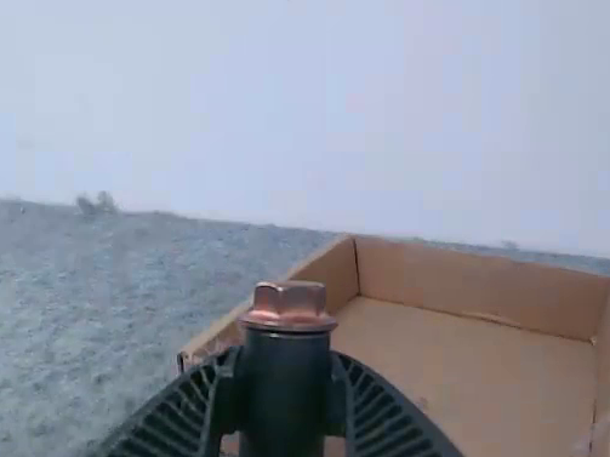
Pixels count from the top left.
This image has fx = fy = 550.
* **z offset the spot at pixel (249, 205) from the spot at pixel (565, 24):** 13.4 centimetres.
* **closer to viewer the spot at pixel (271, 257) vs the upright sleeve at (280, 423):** The upright sleeve at (280, 423).
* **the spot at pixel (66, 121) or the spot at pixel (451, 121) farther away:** The spot at pixel (66, 121).
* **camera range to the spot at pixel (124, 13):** 49.1 centimetres.
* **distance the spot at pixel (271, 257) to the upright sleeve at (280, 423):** 33.6 centimetres.
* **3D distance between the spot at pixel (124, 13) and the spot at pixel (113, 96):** 7.5 centimetres.
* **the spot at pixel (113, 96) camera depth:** 52.5 centimetres.
